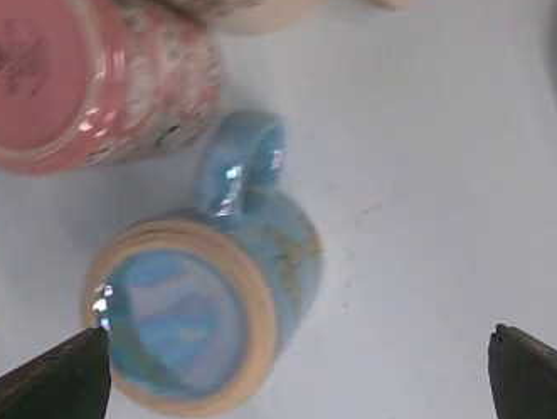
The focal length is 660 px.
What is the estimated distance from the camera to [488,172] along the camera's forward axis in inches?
12.94

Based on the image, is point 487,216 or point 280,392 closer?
point 487,216

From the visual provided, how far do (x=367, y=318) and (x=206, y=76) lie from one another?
0.499 ft

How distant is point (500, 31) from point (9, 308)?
1.057 feet

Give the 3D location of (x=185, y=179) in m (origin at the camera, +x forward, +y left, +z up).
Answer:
(0.367, 0.051, 0.016)

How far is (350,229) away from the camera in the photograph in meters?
0.350

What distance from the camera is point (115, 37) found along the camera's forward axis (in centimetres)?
24.7

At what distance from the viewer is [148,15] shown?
27.7 centimetres

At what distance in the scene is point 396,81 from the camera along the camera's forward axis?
1.094 ft

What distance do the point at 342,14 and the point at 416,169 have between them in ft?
0.281

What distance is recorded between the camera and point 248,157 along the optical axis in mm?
265

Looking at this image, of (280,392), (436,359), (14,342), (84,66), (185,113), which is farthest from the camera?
(14,342)

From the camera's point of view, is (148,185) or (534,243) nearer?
(534,243)

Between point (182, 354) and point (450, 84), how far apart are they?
0.184 meters

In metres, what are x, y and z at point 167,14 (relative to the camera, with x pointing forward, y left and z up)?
(0.299, 0.048, 0.085)

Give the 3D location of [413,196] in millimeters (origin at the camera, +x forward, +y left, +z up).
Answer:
(339, -70, 7)

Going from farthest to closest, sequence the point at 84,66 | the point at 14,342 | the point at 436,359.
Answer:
the point at 14,342, the point at 436,359, the point at 84,66

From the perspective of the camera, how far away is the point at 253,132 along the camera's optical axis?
0.879 ft

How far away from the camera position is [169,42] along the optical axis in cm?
29.3

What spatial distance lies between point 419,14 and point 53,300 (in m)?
0.264

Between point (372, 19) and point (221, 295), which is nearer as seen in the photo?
point (221, 295)

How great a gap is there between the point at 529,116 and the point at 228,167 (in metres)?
0.156

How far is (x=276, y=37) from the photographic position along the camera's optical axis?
1.133 ft
